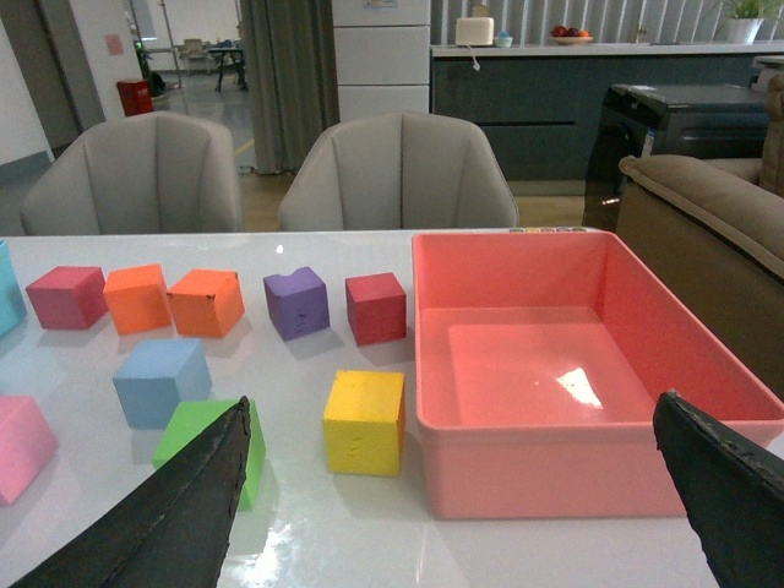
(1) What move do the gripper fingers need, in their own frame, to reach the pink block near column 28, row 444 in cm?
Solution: left 31.3 centimeters; down 23.6 centimeters; forward 21.2 centimeters
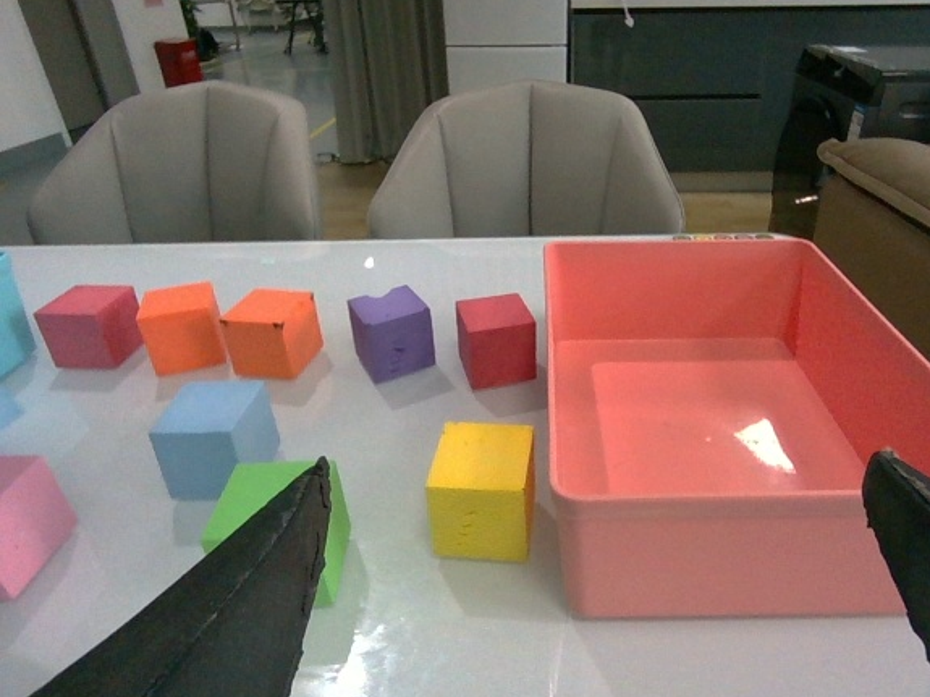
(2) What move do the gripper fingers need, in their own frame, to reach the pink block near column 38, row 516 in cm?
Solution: left 31.3 centimeters; down 23.5 centimeters; forward 21.3 centimeters
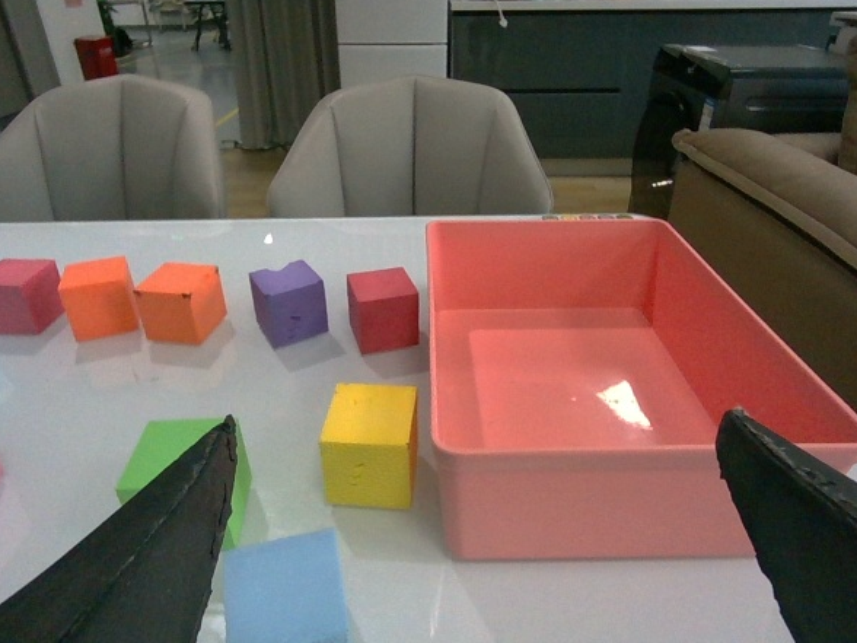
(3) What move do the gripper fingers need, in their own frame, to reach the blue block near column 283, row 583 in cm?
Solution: left 7.0 centimeters; down 19.8 centimeters; forward 10.3 centimeters
